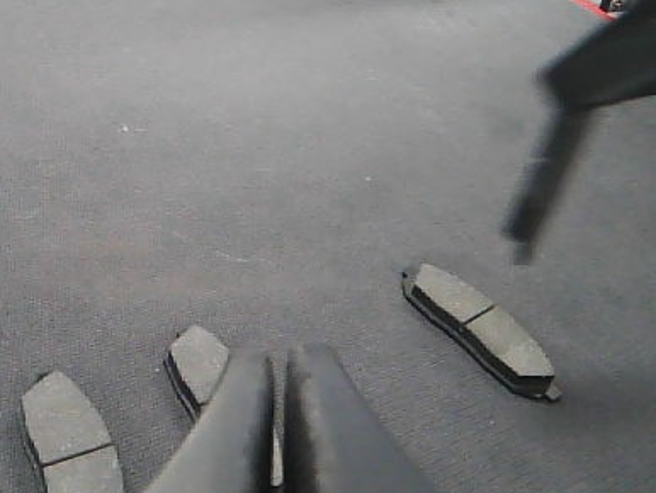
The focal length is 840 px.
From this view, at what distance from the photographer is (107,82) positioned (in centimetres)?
64.5

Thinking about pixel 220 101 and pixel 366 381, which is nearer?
pixel 366 381

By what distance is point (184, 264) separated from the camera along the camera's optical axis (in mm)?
504

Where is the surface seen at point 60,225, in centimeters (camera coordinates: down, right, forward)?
(-1.3, -16.4, 50.8)

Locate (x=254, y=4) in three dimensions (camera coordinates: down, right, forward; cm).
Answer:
(-23.9, -7.3, 81.2)

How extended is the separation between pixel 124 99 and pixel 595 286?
0.364 metres

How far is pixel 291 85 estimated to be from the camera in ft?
2.295

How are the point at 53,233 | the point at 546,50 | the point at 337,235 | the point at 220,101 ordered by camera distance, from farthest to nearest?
1. the point at 546,50
2. the point at 220,101
3. the point at 337,235
4. the point at 53,233

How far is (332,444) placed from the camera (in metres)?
0.094

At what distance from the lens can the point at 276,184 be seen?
58.5 centimetres

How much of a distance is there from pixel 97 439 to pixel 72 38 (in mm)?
415

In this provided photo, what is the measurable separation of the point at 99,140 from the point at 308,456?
20.65 inches

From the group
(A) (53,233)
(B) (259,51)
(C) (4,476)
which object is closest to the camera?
(C) (4,476)

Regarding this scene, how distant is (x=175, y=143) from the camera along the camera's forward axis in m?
0.599

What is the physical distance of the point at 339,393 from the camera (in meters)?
0.107

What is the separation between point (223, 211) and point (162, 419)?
0.172 metres

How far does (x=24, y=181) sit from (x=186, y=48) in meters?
0.235

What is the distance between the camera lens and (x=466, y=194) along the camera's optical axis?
24.62 inches

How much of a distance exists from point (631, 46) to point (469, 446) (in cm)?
22.3

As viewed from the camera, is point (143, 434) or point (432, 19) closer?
point (143, 434)

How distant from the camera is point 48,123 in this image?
23.08 inches

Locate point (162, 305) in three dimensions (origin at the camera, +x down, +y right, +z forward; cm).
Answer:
(3.3, -9.4, 47.5)
